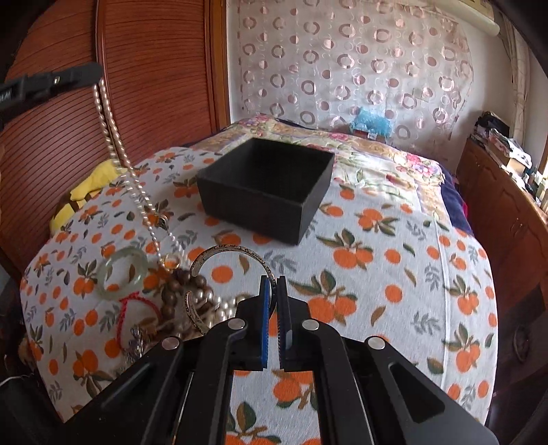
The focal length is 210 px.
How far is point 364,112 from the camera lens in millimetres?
1591

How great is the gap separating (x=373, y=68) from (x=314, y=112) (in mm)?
751

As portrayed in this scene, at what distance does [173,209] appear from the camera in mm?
269

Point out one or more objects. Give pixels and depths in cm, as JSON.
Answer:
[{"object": "black box", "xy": [264, 209], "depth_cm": 20.3}]

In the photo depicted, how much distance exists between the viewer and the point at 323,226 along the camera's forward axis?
0.795ft

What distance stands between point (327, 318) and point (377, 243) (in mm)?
111

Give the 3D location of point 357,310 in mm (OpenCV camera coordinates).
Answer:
(75, 71, 168)

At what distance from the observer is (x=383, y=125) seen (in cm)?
152.1

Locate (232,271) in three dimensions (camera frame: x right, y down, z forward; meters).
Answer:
(-0.039, 0.040, 0.200)

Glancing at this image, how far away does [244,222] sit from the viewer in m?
0.232

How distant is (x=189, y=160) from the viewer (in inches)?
14.72

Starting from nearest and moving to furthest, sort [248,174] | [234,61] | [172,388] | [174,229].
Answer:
[172,388], [174,229], [248,174], [234,61]

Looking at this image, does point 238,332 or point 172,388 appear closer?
point 172,388

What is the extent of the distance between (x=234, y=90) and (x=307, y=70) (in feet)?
2.729

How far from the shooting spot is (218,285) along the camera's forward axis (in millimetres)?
189

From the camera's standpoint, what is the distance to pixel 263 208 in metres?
0.203

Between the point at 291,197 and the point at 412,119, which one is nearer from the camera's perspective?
the point at 291,197

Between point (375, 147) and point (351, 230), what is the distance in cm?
113.7
